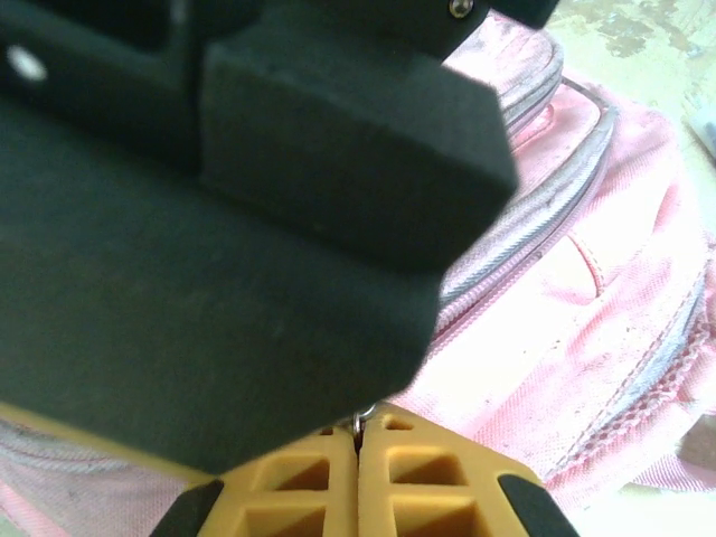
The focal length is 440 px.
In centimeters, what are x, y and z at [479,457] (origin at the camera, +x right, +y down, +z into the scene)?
(2.0, 3.0, 6.8)

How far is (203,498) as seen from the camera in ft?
0.197

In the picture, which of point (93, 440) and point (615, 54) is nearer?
point (93, 440)

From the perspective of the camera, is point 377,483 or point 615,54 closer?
point 377,483

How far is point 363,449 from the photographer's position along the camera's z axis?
0.072m

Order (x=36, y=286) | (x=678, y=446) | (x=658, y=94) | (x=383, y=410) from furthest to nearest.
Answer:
1. (x=658, y=94)
2. (x=678, y=446)
3. (x=383, y=410)
4. (x=36, y=286)

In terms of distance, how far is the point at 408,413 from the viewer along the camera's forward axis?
86 millimetres

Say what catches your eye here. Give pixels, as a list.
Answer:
- small metal ring (358, 423)

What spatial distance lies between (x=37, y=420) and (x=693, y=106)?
1.288ft

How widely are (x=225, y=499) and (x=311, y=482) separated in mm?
18

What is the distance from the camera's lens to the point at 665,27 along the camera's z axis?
0.356 m

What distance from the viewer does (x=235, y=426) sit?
0.133 ft

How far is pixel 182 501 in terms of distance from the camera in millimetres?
59

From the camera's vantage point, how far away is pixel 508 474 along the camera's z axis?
63 millimetres

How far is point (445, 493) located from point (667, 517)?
166mm

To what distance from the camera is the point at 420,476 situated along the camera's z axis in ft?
0.240

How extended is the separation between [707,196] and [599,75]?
122 millimetres

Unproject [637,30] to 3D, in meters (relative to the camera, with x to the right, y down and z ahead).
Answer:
(0.233, -0.193, 0.354)
